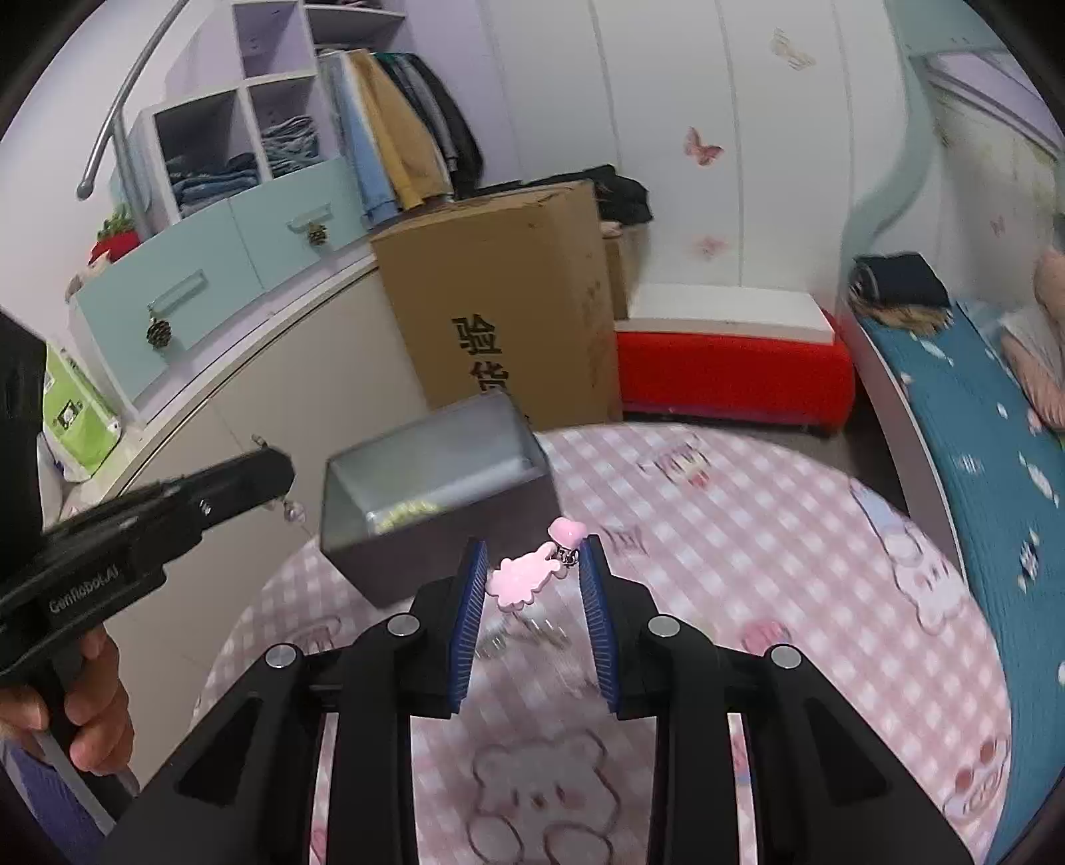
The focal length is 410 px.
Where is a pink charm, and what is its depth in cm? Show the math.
Position in the image: (519, 577)
Edge pixels: (497, 602), (553, 543)
Apparent size = √((553 - 497)² + (602 - 543)²) = 81 px
Actual size ≈ 2.6 cm
Depth = focal length × actual size / apparent size = 410 × 2.6 / 81 = 13.2 cm
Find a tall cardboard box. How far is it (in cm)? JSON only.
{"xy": [497, 287], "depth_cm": 78.3}
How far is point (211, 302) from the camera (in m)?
0.578
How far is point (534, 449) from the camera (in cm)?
24.4
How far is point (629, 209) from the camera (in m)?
1.026
